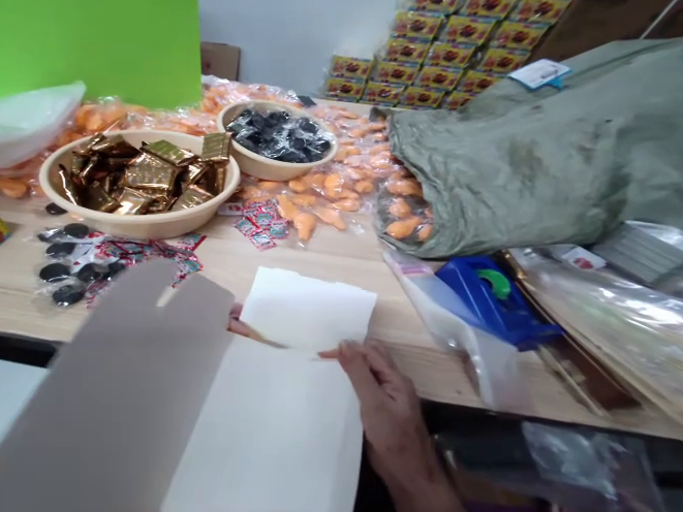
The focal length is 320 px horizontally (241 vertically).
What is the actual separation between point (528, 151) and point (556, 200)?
0.551 ft

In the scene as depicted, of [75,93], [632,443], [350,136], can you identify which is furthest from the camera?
[350,136]

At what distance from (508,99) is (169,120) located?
816 millimetres

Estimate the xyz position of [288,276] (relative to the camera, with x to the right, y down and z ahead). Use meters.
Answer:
(-0.058, 0.028, 0.344)

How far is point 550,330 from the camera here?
0.479 metres

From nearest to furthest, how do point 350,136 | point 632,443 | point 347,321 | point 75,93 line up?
1. point 347,321
2. point 75,93
3. point 632,443
4. point 350,136

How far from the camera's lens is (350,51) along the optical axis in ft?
5.226

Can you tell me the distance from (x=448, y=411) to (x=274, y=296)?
2.496ft

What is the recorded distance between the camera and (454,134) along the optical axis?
80.4cm

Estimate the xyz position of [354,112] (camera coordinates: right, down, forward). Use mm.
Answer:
(45, -630, 1028)

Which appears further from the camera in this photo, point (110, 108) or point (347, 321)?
point (110, 108)

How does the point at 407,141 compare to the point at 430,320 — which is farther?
the point at 407,141

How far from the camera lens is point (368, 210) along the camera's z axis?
64.5 cm

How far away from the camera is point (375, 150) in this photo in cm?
82.6

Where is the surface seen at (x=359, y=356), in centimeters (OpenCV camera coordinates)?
(1.0, 11.7, 32.5)

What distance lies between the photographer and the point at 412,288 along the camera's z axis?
1.708 feet

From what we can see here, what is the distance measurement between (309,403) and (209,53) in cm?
209.9

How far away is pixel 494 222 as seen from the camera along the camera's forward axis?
553 mm

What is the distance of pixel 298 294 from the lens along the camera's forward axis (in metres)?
0.346

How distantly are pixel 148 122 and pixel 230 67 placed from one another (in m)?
1.492

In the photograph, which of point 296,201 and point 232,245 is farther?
point 296,201

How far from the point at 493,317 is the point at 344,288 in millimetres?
236

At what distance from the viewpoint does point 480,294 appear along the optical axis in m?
0.503
